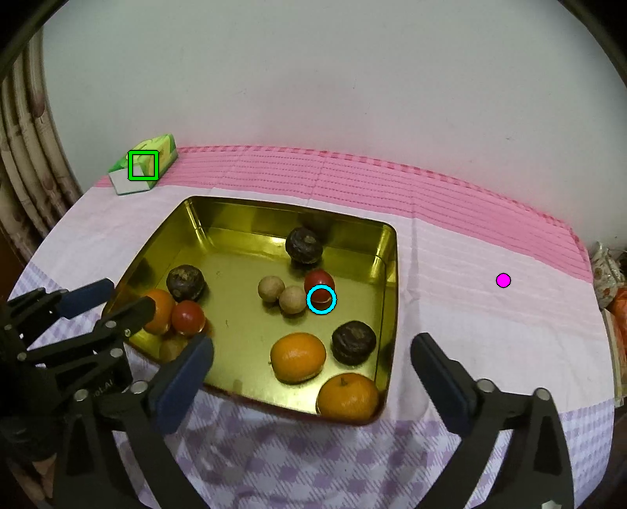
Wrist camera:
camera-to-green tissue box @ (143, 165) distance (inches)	12
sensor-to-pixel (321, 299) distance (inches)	8
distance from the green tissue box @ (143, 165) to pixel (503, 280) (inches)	23
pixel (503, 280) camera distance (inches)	10
